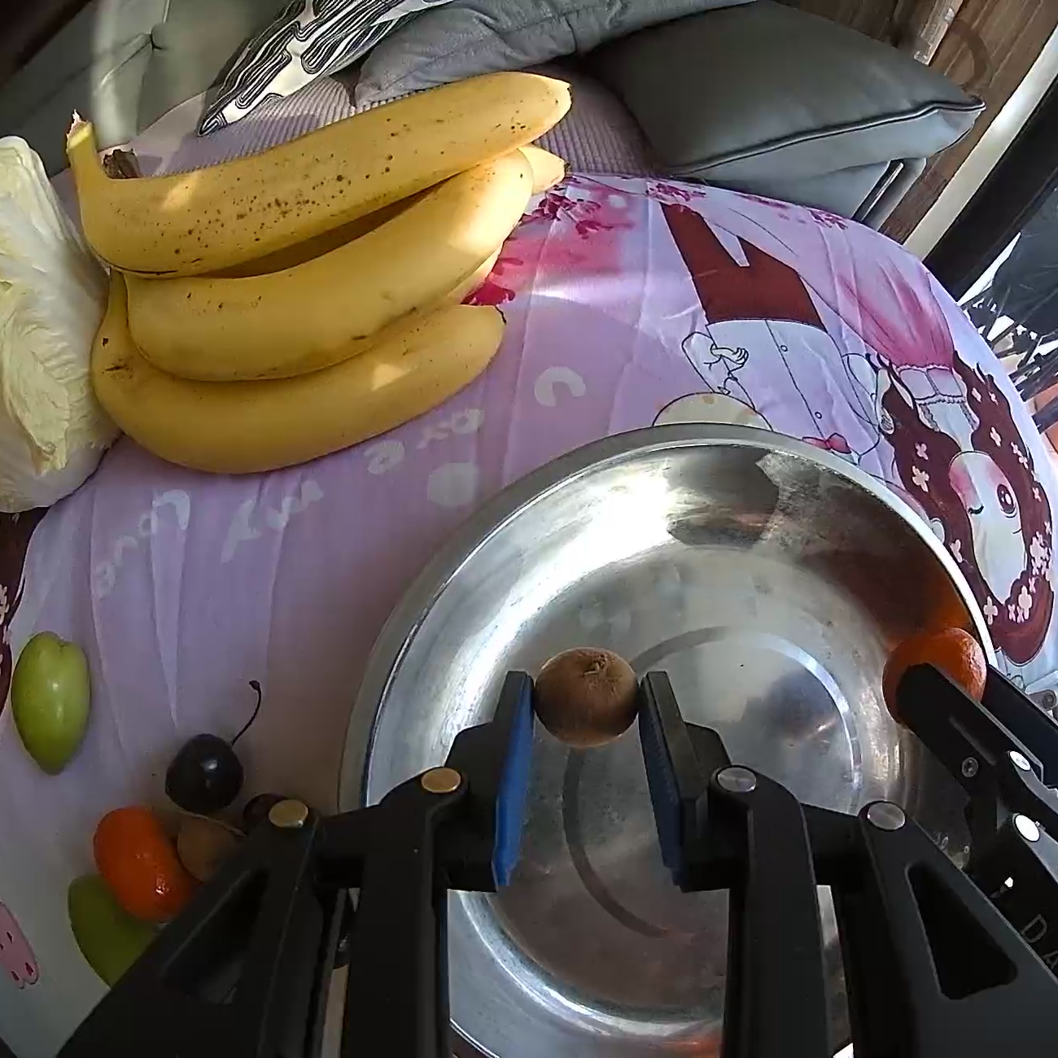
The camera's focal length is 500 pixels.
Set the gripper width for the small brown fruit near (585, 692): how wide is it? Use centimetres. 2.4 cm
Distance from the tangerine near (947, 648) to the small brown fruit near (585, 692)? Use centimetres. Close to 11.3 cm.
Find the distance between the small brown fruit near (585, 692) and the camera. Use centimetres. The depth is 11.2 cm.
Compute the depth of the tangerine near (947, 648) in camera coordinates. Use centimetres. I'd estimate 12.3 cm.
